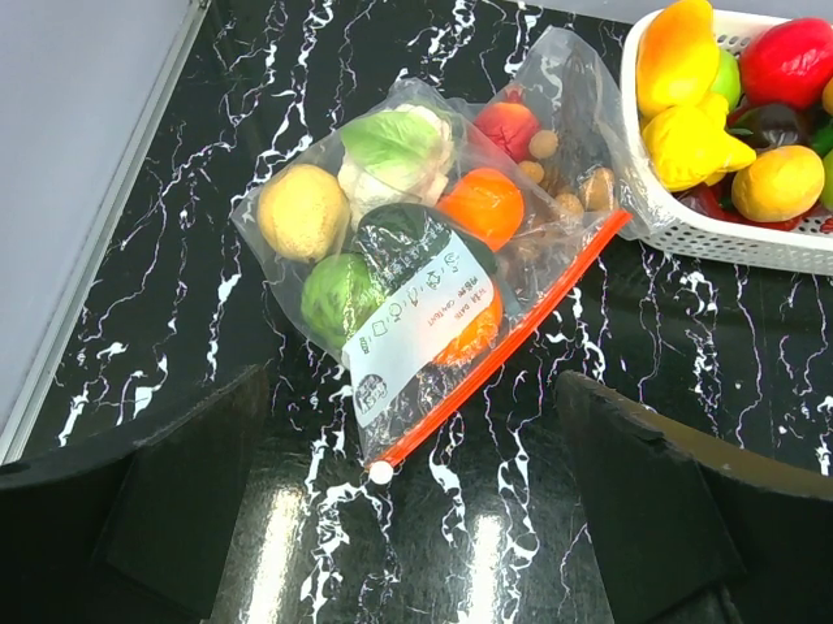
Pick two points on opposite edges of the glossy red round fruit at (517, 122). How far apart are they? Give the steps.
True span ≈ 4.0 cm
Edge pixels: (496, 144), (529, 111)
Span in the image = sqrt((529 - 496)^2 + (144 - 111)^2) = 47 px
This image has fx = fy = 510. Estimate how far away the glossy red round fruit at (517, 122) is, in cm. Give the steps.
Distance = focal length * true span / span in the image = 510 * 4.0 / 47 = 43.4 cm
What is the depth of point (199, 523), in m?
0.103
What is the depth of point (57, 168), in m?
0.418
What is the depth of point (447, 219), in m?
0.356
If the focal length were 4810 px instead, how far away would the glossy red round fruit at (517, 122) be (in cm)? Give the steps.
Distance = focal length * true span / span in the image = 4810 * 4.0 / 47 = 409.4 cm
